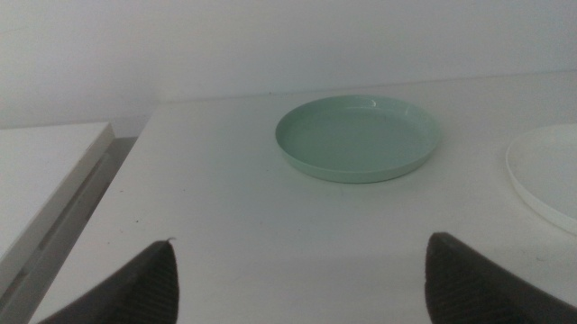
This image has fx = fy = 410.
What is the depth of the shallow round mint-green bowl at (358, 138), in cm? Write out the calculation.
Actual span ≈ 18.1 cm
Edge pixels: (276, 139), (440, 139)
Span in pixels = 440 - 276 = 164 px
Distance from the camera = focal length × actual span / span in pixels = 410 × 18.1 / 164 = 45.3 cm
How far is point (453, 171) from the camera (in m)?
0.411
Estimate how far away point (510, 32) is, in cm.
58.2
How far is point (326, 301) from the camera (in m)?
0.289
